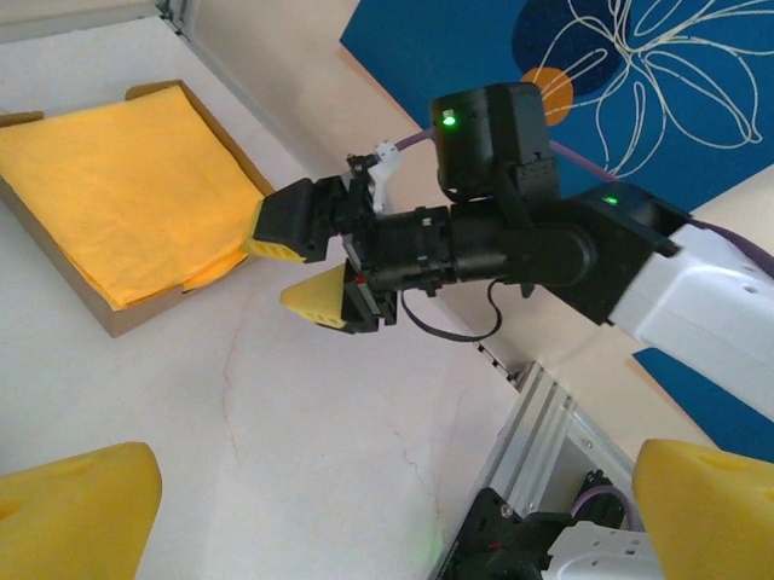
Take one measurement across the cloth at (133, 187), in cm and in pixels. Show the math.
True size ≈ 20.6 cm
Endpoints: (75, 112), (207, 282)
Size in pixels = √((207 - 75)² + (282 - 112)²) = 215 px
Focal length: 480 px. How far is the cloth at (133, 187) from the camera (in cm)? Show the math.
Distance from the camera = focal length · true size / size in pixels = 480 · 20.6 / 215 = 46.0 cm
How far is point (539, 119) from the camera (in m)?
0.296
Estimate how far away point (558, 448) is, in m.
0.640
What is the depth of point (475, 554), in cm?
47.5
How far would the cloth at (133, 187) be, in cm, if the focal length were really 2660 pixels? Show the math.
Distance from the camera = focal length · true size / size in pixels = 2660 · 20.6 / 215 = 254.9 cm
